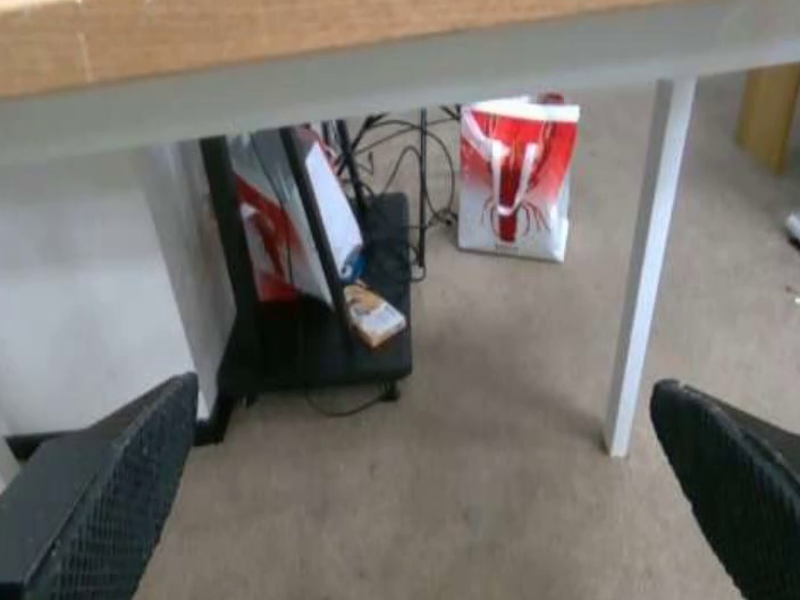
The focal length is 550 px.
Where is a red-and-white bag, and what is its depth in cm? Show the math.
Position in the image: (519, 142)
Edge pixels: (461, 169), (567, 179)
Apparent size = √((567 - 461)² + (179 - 169)²) = 106 px
True size ≈ 26.2 cm
Distance from the camera = focal length · true size / apparent size = 550 · 26.2 / 106 = 135.9 cm
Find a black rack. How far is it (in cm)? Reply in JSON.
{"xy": [295, 344], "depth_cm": 119.5}
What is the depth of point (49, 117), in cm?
19.4
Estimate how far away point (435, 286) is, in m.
1.42
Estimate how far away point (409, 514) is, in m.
0.96
